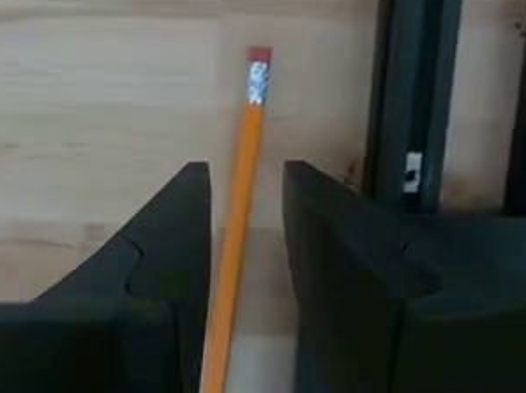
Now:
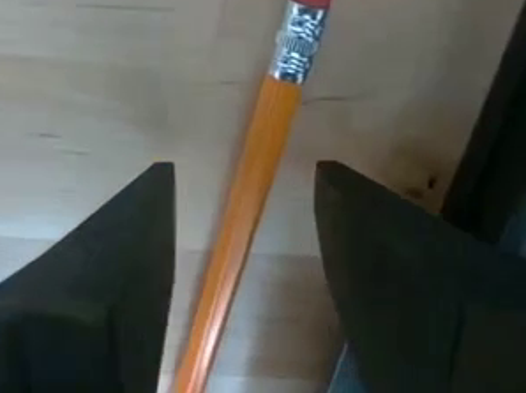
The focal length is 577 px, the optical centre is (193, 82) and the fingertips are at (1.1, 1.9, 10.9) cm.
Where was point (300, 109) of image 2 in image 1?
[265, 122]
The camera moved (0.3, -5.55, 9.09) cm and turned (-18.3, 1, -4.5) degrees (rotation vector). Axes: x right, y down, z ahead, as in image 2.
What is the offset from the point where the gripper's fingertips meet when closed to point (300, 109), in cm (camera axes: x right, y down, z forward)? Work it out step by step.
In image 1: (265, 122)
Lens distortion: small
Without the rotation = (265, 122) rotated by (18.3, -1, 4.5) degrees = (261, -60)
Parallax in y = -60 - 109 = -169 px
Pixels from centre = -60 - 82 = -142 px
Depth = (focal length * move down - pixels from centre * move ahead) / parallax = (577 * (-5.55) - (-142) * 9.09) / (-169) = (-3202.35 - (-1290.78)) / (-169) = -1911.57 / (-169) = 11.3 cm
Right of the camera = (x - centre x) * depth / focal length = (300 - 193) * 11.3 / 577 = 2.1 cm
Down from the camera = (y - centre y) * depth / focal length = (109 - 82) * 11.3 / 577 = 0.5 cm
Offset = (right, down, depth) - fingertips = (2.1, 0.5, 11.3) - (1.1, 1.9, 10.9) = (1.0, -1.4, 0.4) cm
Between the fingers? maybe
